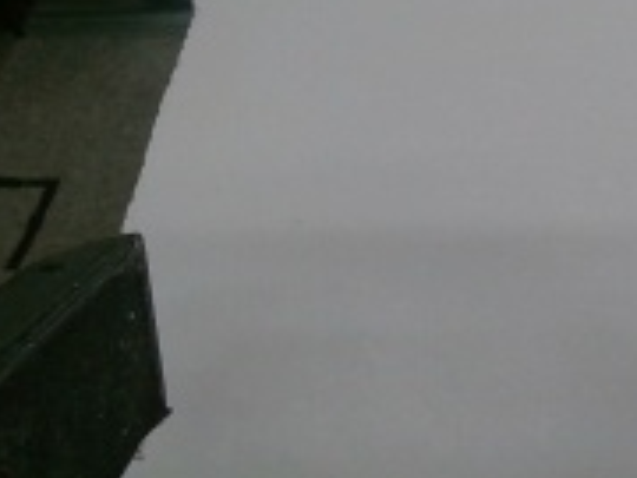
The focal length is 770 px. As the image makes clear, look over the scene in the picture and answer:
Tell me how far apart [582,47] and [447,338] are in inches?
4.34

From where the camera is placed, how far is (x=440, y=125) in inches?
8.53

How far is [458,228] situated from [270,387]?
60mm

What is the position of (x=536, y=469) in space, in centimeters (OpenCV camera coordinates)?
(4.4, 4.7, 15.1)

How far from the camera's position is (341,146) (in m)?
0.218

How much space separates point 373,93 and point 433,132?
0.083 feet

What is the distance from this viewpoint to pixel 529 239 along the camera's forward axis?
0.186 metres

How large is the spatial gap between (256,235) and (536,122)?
8.3 cm

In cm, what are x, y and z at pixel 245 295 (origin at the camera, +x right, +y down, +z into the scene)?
(-1.7, 1.4, 19.3)

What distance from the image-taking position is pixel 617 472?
0.479 ft

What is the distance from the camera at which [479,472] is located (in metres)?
0.152

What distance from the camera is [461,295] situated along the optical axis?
0.180 metres

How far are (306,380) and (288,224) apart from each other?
46 mm

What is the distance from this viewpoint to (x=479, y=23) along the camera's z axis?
24.2 cm

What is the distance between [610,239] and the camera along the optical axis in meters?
0.181

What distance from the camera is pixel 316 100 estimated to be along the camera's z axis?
0.232 metres

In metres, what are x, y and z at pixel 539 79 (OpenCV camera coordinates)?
(0.066, -0.047, 0.221)

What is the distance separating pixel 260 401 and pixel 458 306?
5.0cm
